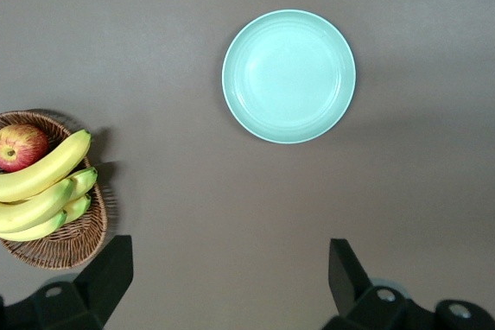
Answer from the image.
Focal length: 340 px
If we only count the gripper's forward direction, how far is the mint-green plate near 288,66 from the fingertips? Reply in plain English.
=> About 36.2 centimetres.
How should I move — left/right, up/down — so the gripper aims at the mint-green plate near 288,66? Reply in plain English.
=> The offset is 6.6 centimetres to the right and 13.0 centimetres up.
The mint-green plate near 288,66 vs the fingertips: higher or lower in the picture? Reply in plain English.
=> In the picture, the mint-green plate near 288,66 appears higher than the fingertips.
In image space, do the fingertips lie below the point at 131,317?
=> No.
